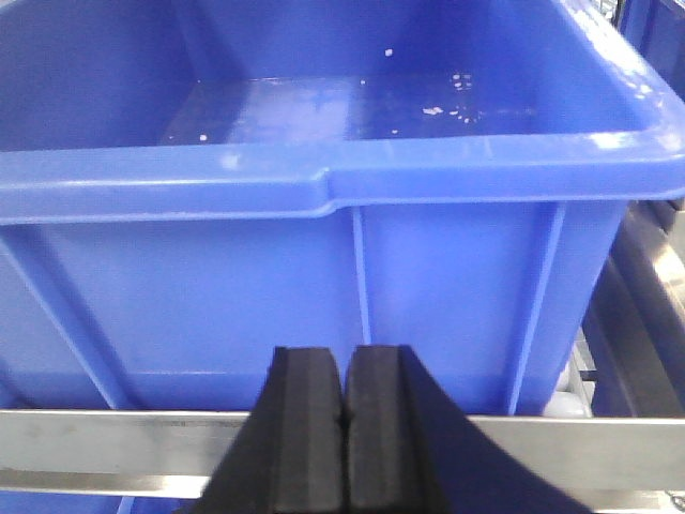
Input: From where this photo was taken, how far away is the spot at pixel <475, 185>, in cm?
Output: 16.6 centimetres.
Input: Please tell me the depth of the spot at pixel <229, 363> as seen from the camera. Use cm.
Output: 25.7 centimetres.
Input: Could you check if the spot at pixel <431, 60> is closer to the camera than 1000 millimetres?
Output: Yes.
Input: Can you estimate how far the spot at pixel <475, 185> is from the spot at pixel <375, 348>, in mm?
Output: 79 millimetres.
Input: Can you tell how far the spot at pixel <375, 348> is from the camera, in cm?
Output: 10.7 centimetres.
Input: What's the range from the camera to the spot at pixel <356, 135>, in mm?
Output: 520 millimetres.
